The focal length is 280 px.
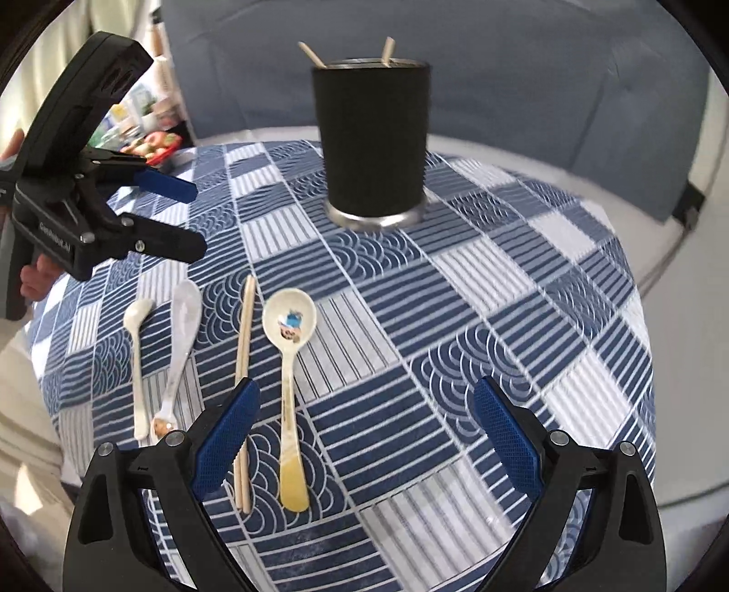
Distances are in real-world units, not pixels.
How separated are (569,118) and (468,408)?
450 millimetres

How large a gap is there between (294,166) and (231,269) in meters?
0.22

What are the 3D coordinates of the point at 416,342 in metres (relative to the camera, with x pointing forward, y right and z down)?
(0.198, 0.038, 0.033)

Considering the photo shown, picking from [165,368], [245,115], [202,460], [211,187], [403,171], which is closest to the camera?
[202,460]

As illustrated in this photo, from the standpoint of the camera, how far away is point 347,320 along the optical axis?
0.699 ft

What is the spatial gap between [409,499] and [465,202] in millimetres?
303

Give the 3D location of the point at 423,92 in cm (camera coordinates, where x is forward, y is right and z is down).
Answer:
(18.5, 4.9, -17.0)

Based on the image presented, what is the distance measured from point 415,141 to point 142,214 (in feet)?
1.50

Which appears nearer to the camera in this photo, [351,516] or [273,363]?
[351,516]

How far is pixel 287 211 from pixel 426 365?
23.0 cm

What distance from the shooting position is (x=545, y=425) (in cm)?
14.9

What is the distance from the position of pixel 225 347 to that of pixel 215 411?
0.13m

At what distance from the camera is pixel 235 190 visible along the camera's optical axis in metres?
0.36

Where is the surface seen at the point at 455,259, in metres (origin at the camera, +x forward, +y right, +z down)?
(0.247, 0.084, -0.034)

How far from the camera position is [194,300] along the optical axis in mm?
201

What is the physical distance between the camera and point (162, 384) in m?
0.18

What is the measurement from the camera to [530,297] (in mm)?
216

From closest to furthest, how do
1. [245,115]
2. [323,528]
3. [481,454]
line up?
[323,528], [481,454], [245,115]

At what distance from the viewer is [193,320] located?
0.20 m

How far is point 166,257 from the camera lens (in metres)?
0.12

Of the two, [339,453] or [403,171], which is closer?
[339,453]

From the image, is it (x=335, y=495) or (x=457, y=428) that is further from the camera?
(x=457, y=428)

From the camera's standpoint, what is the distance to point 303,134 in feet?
1.59
